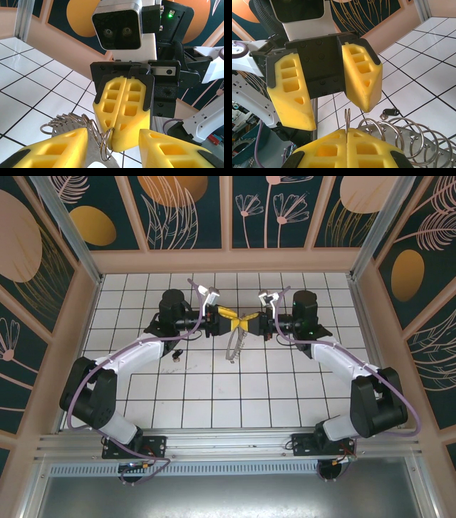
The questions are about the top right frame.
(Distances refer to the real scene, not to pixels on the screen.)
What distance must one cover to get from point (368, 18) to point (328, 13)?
0.616 m

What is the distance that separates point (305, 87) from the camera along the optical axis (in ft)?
0.309

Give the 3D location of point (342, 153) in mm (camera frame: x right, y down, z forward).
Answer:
(-1, 30, 62)

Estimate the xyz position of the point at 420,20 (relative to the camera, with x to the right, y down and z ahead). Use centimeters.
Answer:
(40.3, -33.9, 71.8)

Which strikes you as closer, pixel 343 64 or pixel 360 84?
pixel 360 84

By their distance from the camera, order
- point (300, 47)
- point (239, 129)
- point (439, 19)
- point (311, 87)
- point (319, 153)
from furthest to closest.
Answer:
point (239, 129) > point (439, 19) > point (311, 87) > point (300, 47) > point (319, 153)

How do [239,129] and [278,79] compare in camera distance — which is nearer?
[278,79]

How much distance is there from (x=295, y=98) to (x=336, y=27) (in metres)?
0.653

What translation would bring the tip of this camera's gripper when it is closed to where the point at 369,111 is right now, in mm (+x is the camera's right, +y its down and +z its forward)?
(16, -17, 3)

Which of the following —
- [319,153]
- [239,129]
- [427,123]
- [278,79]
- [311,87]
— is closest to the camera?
[319,153]

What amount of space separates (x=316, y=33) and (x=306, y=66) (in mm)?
36

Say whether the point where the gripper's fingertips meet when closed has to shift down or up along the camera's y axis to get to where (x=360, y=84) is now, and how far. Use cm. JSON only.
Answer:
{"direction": "up", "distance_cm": 3.5}

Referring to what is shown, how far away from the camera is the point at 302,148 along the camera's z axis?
6.7 centimetres

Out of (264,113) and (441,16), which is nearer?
(264,113)

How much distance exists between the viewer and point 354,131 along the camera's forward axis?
8.4cm

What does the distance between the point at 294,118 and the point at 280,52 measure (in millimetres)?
67

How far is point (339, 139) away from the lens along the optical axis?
0.246ft

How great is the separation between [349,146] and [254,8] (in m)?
0.227

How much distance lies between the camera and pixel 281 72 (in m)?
0.102

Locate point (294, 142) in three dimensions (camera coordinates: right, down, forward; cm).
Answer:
(-17.9, 20.7, 50.3)

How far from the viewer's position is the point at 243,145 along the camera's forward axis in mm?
801

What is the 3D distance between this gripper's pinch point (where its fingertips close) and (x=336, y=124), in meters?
0.436

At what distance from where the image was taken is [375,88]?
99mm

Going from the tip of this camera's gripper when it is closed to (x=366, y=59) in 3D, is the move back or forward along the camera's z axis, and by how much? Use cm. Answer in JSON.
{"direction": "forward", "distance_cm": 2.2}

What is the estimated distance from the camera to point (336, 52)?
0.147m

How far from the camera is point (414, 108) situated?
1.212 ft

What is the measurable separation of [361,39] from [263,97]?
1.364 feet
